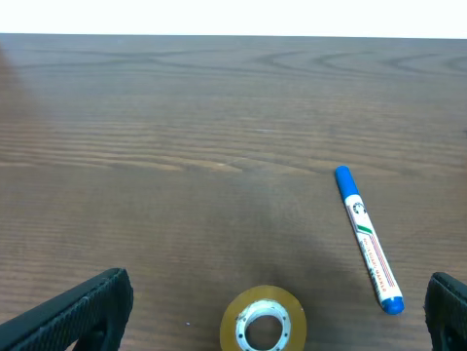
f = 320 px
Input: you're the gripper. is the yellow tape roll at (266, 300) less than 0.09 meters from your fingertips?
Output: no
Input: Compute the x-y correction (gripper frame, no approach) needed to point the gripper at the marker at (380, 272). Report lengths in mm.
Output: 77 millimeters right and 92 millimeters down
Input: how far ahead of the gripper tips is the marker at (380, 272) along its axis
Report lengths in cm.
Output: 10.6 centimeters
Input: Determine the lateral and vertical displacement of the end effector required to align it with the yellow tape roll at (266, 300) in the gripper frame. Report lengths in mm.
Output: 6 millimeters left and 97 millimeters down
